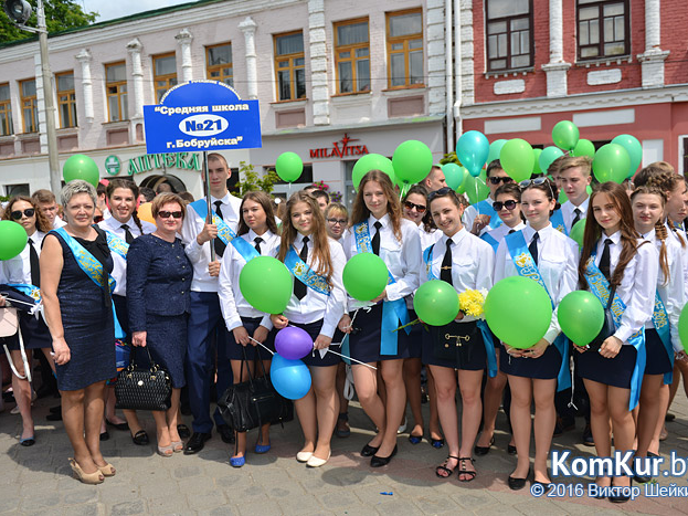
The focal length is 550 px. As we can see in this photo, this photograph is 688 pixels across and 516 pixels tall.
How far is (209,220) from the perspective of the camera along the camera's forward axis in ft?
13.2

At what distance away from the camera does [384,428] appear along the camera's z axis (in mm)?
3870

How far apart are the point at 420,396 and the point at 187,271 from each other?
6.45 feet

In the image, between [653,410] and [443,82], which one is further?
[443,82]

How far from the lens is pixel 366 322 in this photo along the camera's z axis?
12.1 ft

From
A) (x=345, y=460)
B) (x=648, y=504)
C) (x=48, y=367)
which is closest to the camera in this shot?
(x=648, y=504)

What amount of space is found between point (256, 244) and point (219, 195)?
2.40 ft

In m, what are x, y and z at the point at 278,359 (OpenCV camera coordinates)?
(-0.42, 0.66, 3.56)

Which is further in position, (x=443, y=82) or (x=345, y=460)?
(x=443, y=82)

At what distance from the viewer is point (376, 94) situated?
14360 millimetres

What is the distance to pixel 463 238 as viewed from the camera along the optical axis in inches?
135

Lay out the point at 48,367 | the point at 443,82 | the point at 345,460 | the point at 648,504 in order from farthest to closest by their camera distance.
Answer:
1. the point at 443,82
2. the point at 48,367
3. the point at 345,460
4. the point at 648,504

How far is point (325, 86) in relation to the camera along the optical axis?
14.8m

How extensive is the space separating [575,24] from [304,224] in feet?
37.6

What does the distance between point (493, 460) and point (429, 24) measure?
12.2 m

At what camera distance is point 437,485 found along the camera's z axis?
3392 mm

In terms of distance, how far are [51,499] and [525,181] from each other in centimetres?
476

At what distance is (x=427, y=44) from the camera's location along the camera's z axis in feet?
44.6

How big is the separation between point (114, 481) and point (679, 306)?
145 inches

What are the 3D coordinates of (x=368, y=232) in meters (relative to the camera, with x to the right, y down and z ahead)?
(0.17, -0.18, 3.80)

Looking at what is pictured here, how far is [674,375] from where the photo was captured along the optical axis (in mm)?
3846

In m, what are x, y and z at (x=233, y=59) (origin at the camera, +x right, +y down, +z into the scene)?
(-3.20, -5.76, 15.81)

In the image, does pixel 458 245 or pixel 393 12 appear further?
pixel 393 12
